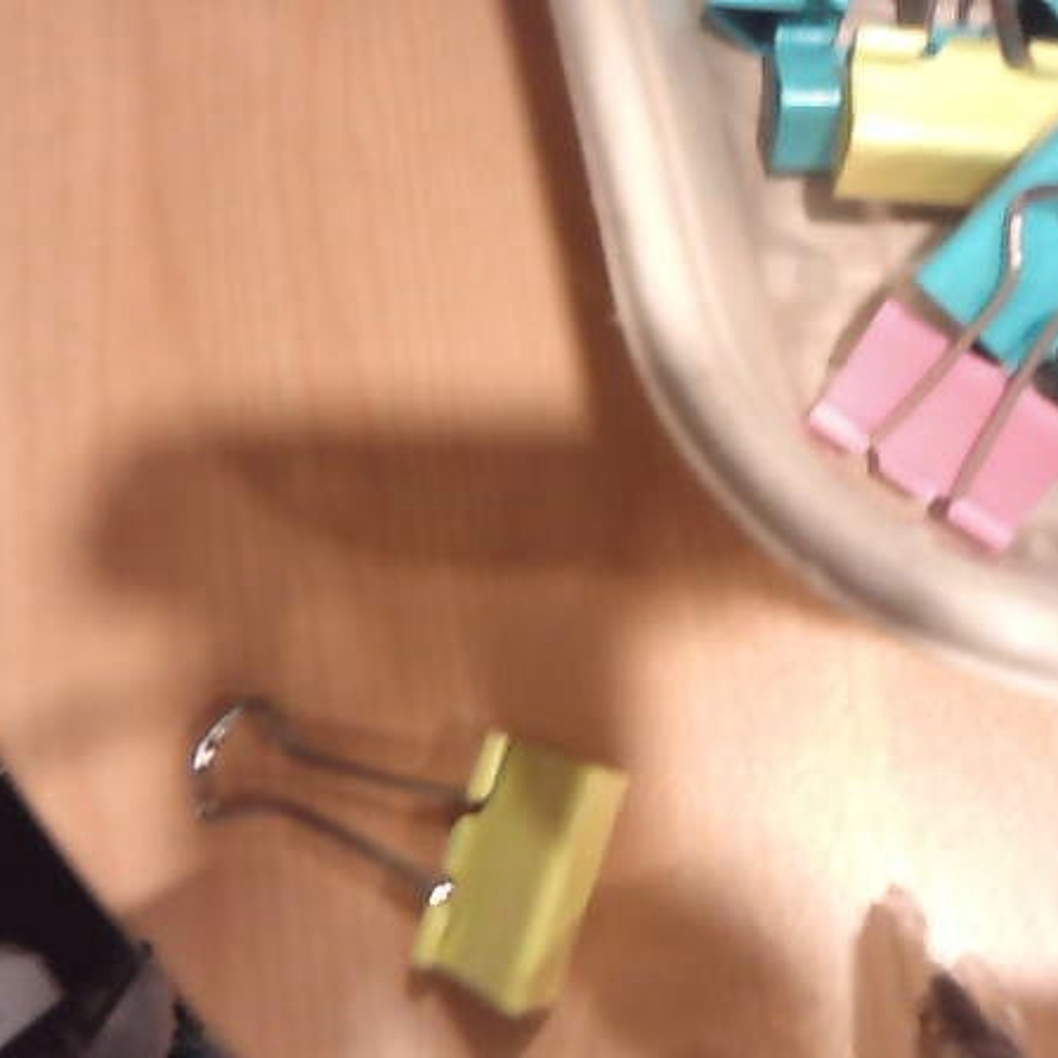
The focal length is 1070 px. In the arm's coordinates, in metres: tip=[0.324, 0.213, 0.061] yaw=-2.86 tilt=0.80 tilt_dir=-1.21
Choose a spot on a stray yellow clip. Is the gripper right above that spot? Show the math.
Stray yellow clip: pixel (530, 848)
Spot straight below the gripper: (567, 955)
Error right in the image ≈ -0.004 m
Error up in the image ≈ 0.012 m
Image right, in the arm's axes = (cos(yaw), sin(yaw)) = (cos(-2.86), sin(-2.86)) = (-0.961, -0.278)
Image up, in the arm's axes = (-sin(yaw), cos(yaw)) = (0.278, -0.961)
Move = error right * image right + error up * image up = -0.004 * (-0.961, -0.278) + 0.012 * (0.278, -0.961) = (0.007, -0.010) m
New position = tip + move = (0.324, 0.213) + (0.007, -0.010) = (0.331, 0.203) m
Length of the move = sqrt(0.007^2 + (-0.010)^2) = 0.012 m
Lined up (within 0.02 m)? 0.012 < 0.02, so yes
